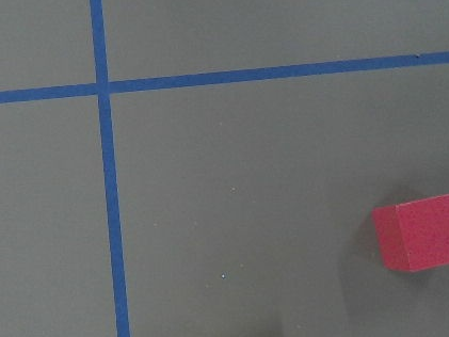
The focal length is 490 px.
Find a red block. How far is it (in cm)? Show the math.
Position in the image: (423, 234)
Edges: (417, 201), (432, 267)
Apparent size = sqrt((432 - 417)^2 + (267 - 201)^2) = 68 px
Real size ≈ 4.9 cm
Depth = focal length * real size / apparent size = 490 * 4.9 / 68 = 35.3 cm
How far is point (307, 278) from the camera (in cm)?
40.5
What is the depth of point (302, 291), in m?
0.404
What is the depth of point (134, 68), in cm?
41.8
